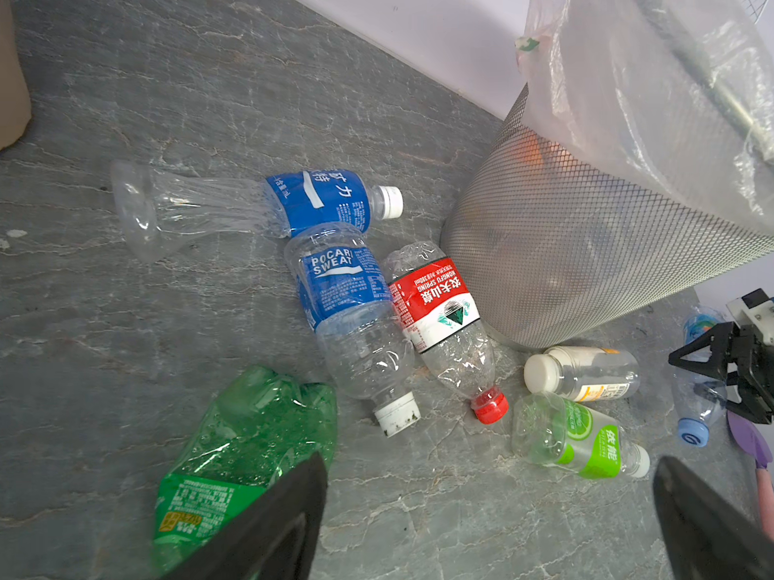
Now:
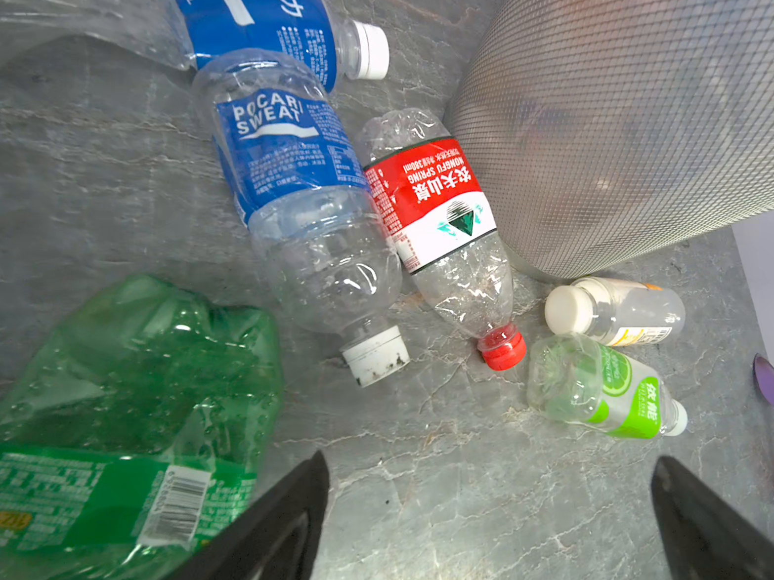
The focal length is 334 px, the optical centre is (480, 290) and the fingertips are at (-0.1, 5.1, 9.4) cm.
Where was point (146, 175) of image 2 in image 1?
[249, 299]
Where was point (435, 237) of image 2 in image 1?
[437, 327]
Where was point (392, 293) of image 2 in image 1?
[408, 368]
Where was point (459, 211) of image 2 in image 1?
[453, 308]
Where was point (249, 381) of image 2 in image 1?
[318, 433]
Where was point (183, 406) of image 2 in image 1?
[279, 451]
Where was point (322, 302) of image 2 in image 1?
[362, 377]
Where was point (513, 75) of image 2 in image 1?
[487, 214]
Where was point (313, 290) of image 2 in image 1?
[358, 370]
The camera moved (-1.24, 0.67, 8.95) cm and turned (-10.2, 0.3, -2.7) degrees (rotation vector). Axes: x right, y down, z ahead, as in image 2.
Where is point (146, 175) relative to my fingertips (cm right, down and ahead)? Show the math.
Same point in image 1: (249, 299)
Lens distortion: small
Corrected for the turn = (249, 299) rotated by (10.2, -0.3, 2.7) degrees = (244, 228)
Shift in x = 244 - 146 = 98 px
Pixels from centre = 244 - 480 = -236 px
Depth = (focal length · move right - pixels from centre · move ahead) / shift = (334 · (-1.24) - (-236) · 8.95) / 98 = (-414.16 - (-2112.2)) / 98 = 1698.04 / 98 = 17.3 cm
Right of the camera ≈ -17.4 cm
Down from the camera ≈ -5.6 cm
From the fingertips = (right, down, depth) - fingertips = (-17.4, -5.6, 17.3) - (-0.1, 5.1, 9.4) = (-17.3, -10.7, 7.9) cm
Would closing now pinch that exact spot? no
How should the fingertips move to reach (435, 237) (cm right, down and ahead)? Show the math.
Same point in image 1: (437, 327)
Lens distortion: small, but non-square pixels can throw off triangulation
Depth ≈ 20.3 cm
Right of the camera ≈ -2.7 cm
Down from the camera ≈ -3.0 cm
From the fingertips = (right, down, depth) - fingertips = (-2.7, -3.0, 20.3) - (-0.1, 5.1, 9.4) = (-2.6, -8.1, 10.9) cm
Would closing now pinch that exact spot? no
